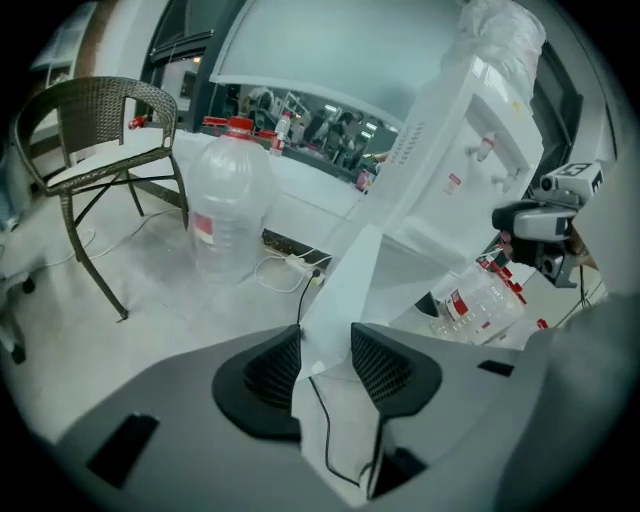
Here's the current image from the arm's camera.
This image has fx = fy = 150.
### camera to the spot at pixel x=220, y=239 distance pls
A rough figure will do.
~41cm

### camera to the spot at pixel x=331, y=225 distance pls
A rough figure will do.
~61cm

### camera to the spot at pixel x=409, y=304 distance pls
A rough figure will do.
~49cm

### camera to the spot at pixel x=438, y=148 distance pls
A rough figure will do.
~19cm

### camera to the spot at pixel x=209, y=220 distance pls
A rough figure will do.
~36cm

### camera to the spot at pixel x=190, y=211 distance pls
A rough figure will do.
~35cm

